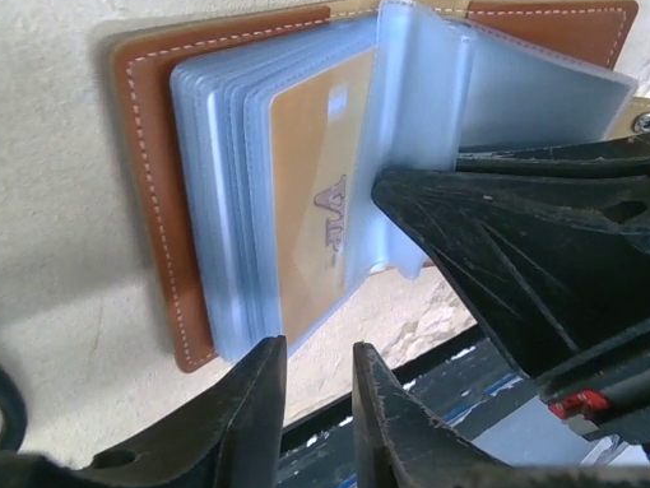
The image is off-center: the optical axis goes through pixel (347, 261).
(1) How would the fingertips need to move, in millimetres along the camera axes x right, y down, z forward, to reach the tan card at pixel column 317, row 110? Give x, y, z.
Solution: (1, -62, -11)
